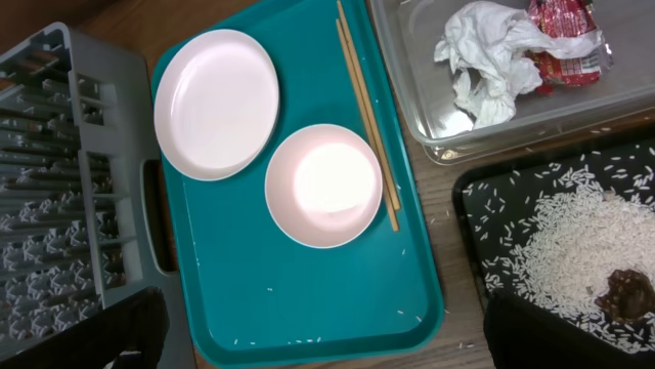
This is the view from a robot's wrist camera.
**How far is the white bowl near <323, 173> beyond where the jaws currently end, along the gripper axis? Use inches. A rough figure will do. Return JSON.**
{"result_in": 10}

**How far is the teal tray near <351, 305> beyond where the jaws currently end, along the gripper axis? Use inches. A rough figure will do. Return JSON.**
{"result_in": 8}

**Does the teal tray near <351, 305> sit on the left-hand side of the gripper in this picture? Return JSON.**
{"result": false}

